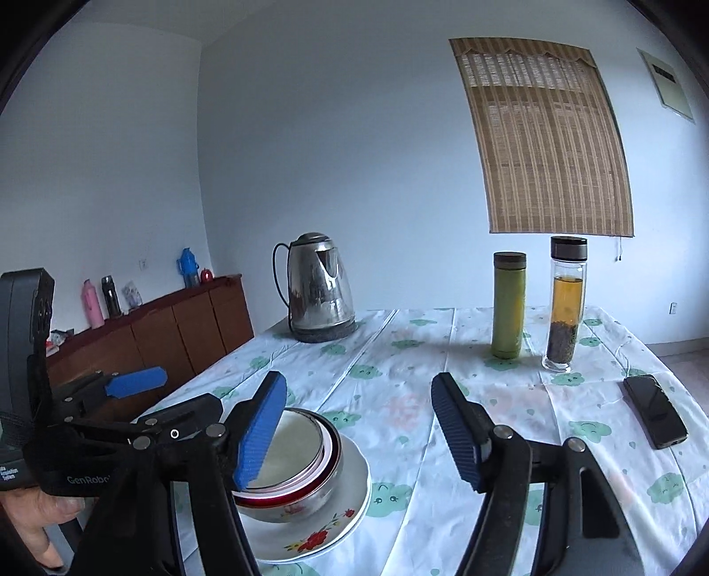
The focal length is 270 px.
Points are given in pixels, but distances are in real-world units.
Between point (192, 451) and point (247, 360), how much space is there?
0.541 metres

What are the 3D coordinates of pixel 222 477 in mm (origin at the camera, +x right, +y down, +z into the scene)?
(-40, 51, 61)

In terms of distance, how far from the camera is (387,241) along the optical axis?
5.929ft

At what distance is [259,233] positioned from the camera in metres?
2.181

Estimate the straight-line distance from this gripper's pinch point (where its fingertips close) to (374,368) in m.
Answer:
0.357

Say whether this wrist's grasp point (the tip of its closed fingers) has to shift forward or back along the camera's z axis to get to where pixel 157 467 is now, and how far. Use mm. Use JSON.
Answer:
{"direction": "back", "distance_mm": 63}

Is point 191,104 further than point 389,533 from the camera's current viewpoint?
Yes

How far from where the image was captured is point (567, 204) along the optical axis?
1.287 meters

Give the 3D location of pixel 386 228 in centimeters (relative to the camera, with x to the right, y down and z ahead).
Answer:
(19.9, -51.3, 178.2)

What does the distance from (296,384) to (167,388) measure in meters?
1.831

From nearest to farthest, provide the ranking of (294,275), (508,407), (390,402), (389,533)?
(389,533)
(508,407)
(390,402)
(294,275)

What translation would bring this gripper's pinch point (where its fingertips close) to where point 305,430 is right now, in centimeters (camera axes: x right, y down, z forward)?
(-4.7, 7.7, 9.5)

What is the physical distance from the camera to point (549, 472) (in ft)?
0.203

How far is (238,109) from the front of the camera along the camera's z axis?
1.878 m

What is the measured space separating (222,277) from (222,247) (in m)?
0.340

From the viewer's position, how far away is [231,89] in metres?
1.834

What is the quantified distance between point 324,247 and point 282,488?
0.517m

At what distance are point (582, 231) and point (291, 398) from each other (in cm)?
192.9

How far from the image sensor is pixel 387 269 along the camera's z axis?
73.58 inches

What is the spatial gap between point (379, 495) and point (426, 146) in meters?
1.818

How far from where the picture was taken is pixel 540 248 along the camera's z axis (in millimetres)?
1448

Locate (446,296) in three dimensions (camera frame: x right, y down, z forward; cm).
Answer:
(60.1, -6.0, 177.6)

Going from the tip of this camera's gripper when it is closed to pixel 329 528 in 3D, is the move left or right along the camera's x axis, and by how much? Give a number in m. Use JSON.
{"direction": "left", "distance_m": 0.023}

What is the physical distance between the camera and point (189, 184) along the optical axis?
2.195 m

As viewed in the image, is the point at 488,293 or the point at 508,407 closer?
the point at 508,407

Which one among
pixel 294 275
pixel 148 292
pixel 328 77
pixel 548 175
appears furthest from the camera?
pixel 148 292
